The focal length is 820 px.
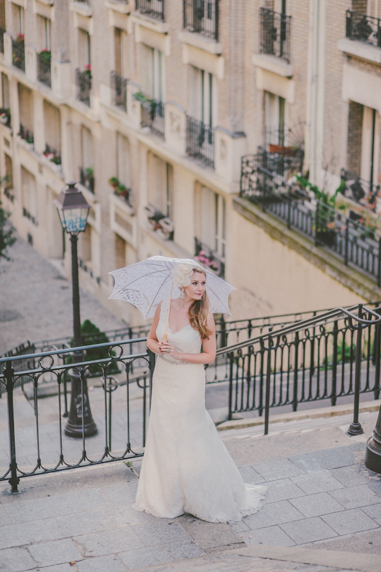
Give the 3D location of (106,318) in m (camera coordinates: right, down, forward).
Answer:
(-2.36, 0.92, 22.94)

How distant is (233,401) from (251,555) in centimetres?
710

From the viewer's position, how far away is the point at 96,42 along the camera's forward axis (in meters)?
23.0

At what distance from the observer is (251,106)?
16.8 meters

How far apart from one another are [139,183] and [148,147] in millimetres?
1142

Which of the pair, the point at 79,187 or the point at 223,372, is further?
the point at 79,187

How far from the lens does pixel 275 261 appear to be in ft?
50.5

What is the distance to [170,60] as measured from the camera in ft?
62.4

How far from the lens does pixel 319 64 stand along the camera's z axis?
14.6 m

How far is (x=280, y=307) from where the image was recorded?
15.6 metres

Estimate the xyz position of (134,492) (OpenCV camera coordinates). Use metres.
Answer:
(-0.43, 1.59, 6.31)

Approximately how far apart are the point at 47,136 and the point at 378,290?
59.9ft

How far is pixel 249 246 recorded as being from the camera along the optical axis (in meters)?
16.4

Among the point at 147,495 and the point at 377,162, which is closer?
the point at 147,495

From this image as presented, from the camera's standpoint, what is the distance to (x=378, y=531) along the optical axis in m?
5.74

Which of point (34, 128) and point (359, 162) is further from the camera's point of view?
point (34, 128)

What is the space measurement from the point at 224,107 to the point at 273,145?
1996mm

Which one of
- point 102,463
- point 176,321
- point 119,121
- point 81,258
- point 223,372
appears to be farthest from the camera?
point 81,258

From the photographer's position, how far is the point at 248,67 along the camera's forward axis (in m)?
16.6

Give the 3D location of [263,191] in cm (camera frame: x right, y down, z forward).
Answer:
(140, -182, 1577)

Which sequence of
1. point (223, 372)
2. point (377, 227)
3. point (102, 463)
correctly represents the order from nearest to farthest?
point (102, 463), point (377, 227), point (223, 372)

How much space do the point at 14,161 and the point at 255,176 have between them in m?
17.0

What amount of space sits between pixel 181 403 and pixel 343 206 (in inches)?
347
